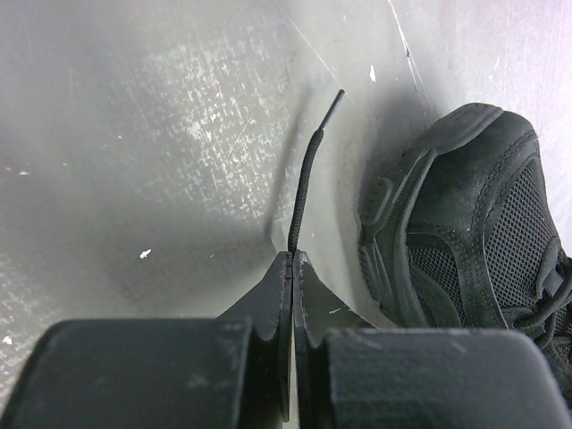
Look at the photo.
(1) Give the depth of point (45, 94) relative to the camera. A rough figure will do. Spell it out.
Solution: ninety-two millimetres
(2) What's the distance from my viewpoint to point (45, 172)? A rough figure will do. Spell it out.
Solution: ninety-seven millimetres
(3) Distance, point (493, 210) to point (340, 200)? A rough figure will do. Spell it out.
Solution: sixty-six millimetres
(4) what is distance of point (246, 301) to the camera
A rough figure will do. Spell it out.
Solution: ninety millimetres
(5) What is the true 3D distance from point (246, 301) to point (109, 276)? A rough figure will do. Spell it out.
Solution: fifty-six millimetres
